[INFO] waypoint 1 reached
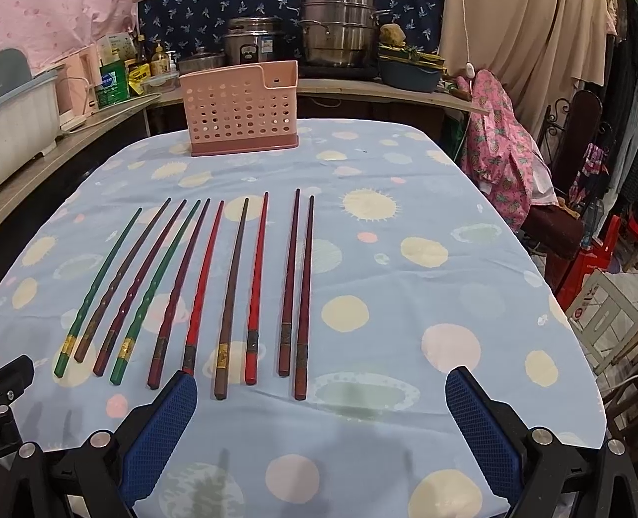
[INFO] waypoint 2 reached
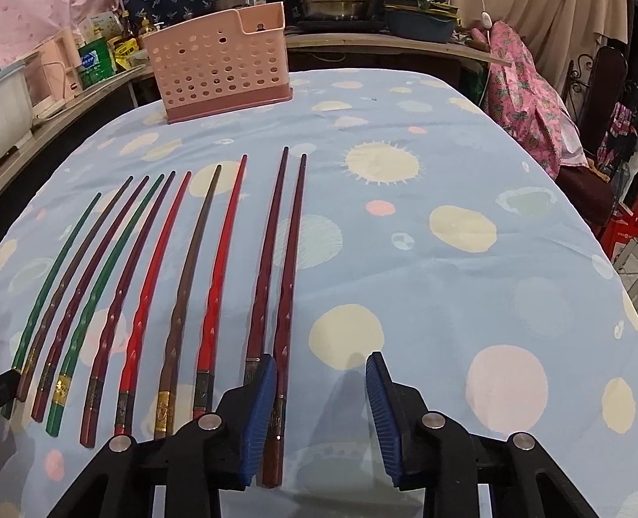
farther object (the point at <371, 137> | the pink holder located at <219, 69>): pink holder located at <219, 69>
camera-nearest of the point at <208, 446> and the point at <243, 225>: point at <208, 446>
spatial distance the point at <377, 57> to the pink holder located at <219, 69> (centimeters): 65.2
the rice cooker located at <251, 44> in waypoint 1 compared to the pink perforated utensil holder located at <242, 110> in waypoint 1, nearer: pink perforated utensil holder
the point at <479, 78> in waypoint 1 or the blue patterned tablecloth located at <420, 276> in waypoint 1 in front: blue patterned tablecloth located at <420, 276> in waypoint 1
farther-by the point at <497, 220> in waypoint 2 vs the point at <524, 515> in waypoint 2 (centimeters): 16.0
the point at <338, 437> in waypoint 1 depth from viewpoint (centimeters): 15.9
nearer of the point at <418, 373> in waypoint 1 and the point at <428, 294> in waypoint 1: point at <418, 373> in waypoint 1
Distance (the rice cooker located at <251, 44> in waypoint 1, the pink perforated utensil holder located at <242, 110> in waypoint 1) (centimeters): 78.9
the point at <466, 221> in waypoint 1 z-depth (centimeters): 33.5
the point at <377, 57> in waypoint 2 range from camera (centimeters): 78.2
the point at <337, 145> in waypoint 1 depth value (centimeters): 50.2
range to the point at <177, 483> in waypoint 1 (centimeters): 13.0
